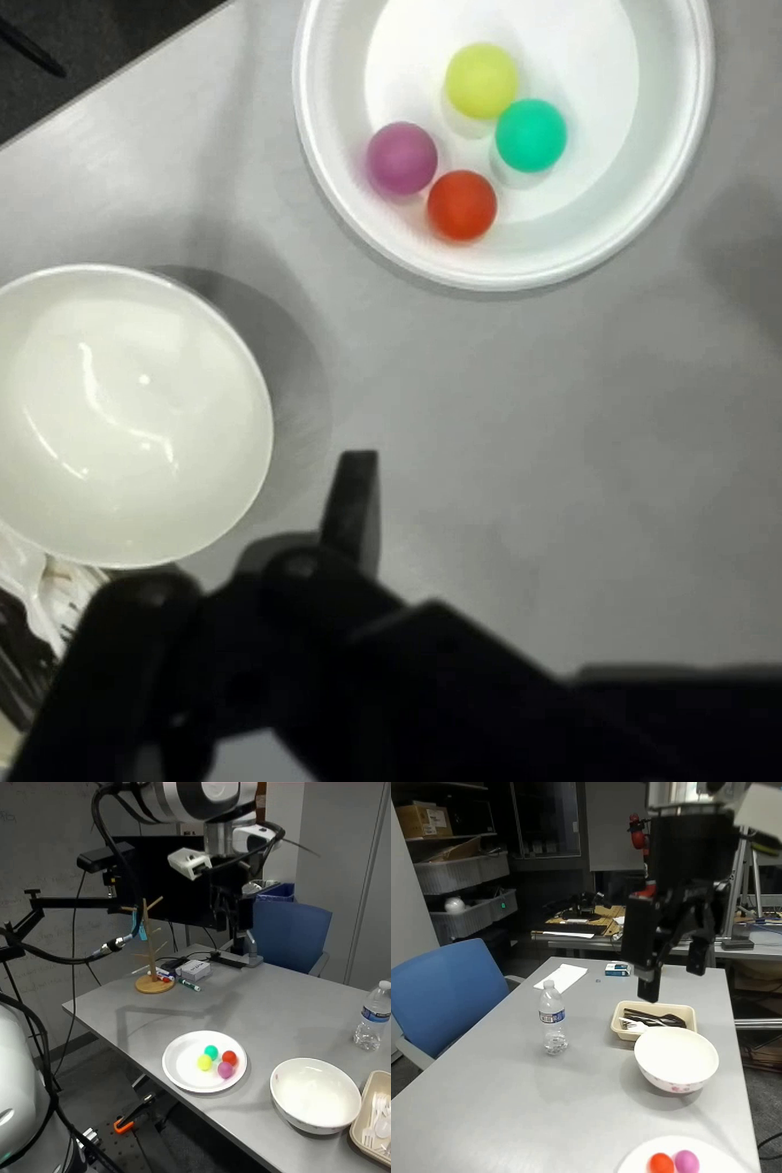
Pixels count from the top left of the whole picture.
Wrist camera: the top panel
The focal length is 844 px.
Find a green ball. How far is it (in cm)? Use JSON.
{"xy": [533, 136], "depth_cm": 44.8}
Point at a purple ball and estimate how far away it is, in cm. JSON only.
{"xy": [401, 159], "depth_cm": 44.6}
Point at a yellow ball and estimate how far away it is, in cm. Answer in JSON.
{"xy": [482, 82], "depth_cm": 44.0}
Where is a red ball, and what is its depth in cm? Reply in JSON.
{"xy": [460, 206], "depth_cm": 45.5}
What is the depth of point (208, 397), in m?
0.513
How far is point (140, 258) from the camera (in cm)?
49.7
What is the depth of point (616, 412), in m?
0.545
